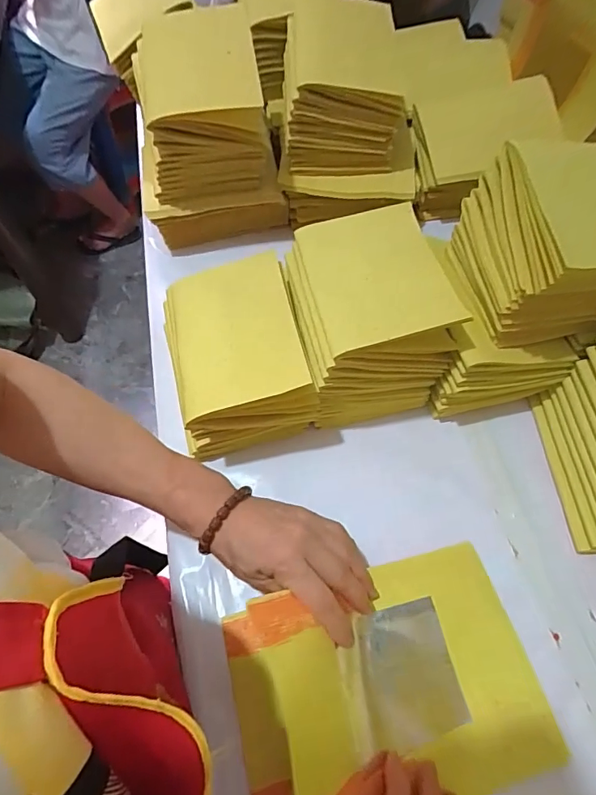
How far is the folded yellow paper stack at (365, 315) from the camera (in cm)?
45.1
